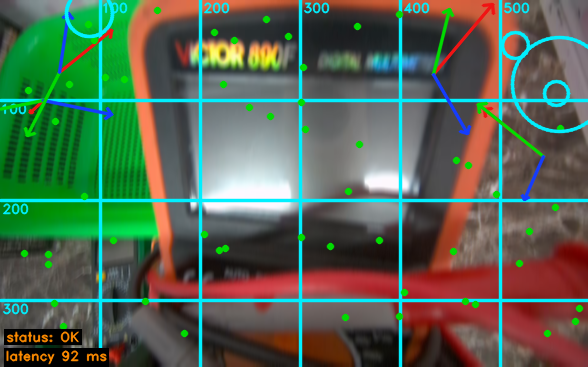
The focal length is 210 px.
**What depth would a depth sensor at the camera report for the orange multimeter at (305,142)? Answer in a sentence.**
From the viewpoint of this photo, the orange multimeter at (305,142) is 0.056 m away.

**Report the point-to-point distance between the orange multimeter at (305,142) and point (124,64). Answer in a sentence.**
The Euclidean distance from the orange multimeter at (305,142) to point (124,64) measures 0.406 m.

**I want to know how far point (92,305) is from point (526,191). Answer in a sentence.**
From point (92,305) to point (526,191) it is 0.565 m.

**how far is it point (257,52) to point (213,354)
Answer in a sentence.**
Point (213,354) lies at a distance from point (257,52) of about 0.080 m.

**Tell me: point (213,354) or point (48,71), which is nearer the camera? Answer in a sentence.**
Comparing point (213,354) and point (48,71), the smaller distance from the camera belongs to point (213,354).

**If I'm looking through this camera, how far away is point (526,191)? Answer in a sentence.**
The depth of point (526,191) is 0.239 m.

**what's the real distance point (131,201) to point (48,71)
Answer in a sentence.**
The distance separating point (131,201) and point (48,71) is roughly 0.207 m.

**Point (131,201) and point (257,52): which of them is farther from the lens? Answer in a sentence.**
Of the two, point (131,201) and point (257,52), the farther is point (131,201).

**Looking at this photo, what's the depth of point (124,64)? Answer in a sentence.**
By my estimate, point (124,64) is 0.319 m from the camera.

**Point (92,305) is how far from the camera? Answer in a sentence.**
The estimated depth of point (92,305) from the camera is 0.280 m.

